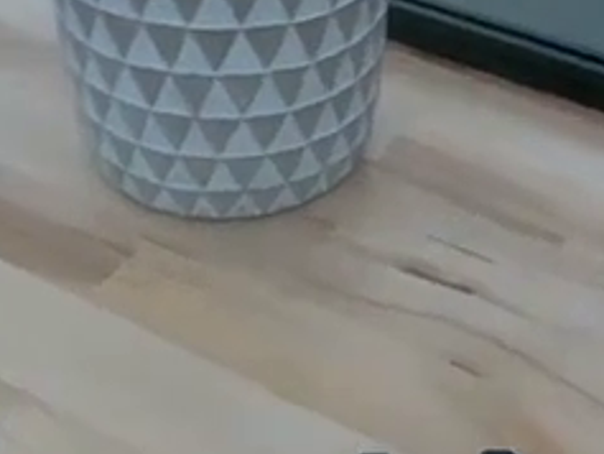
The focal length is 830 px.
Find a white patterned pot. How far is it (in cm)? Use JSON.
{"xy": [220, 6], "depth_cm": 27.2}
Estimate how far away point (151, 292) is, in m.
0.32
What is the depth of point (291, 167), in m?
0.33
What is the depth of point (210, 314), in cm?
31.8
